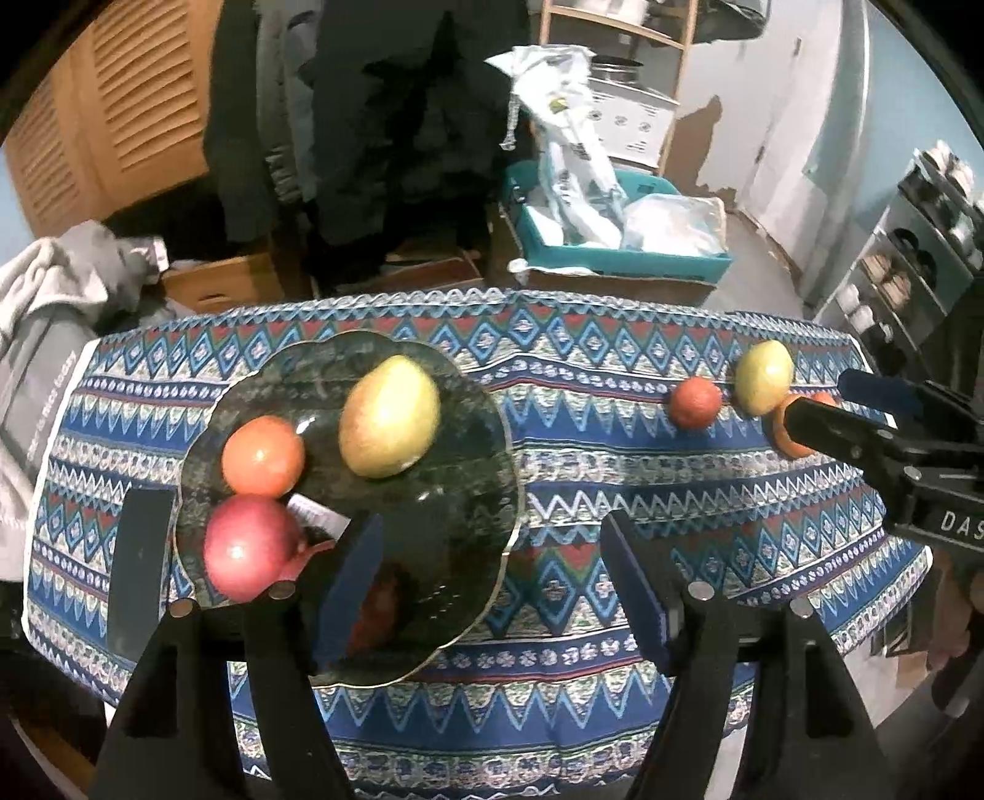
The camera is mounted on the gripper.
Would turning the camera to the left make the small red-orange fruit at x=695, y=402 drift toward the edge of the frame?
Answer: Yes
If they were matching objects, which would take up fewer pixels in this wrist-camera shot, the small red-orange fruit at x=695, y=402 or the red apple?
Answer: The small red-orange fruit
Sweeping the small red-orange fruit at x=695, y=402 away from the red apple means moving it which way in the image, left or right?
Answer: Right
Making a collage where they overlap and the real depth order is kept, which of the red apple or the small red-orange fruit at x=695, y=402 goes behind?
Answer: The small red-orange fruit
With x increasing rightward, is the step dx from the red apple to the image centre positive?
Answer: Yes
